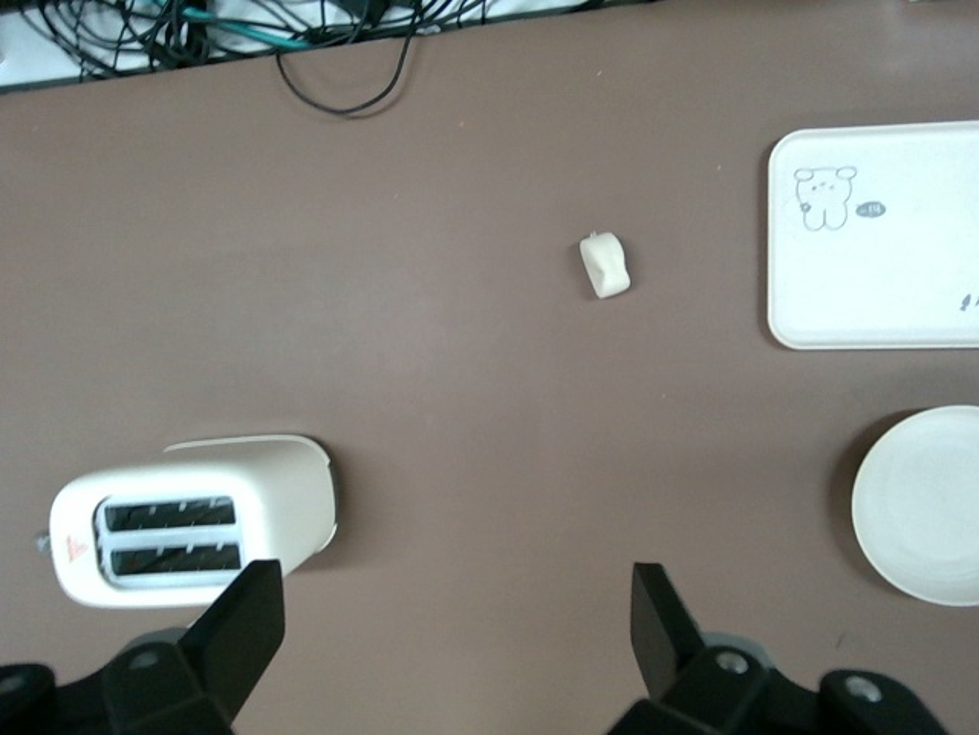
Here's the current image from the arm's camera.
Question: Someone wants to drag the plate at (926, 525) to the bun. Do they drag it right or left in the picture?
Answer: left

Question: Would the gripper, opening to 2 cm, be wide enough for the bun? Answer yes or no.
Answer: no

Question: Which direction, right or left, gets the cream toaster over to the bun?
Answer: right

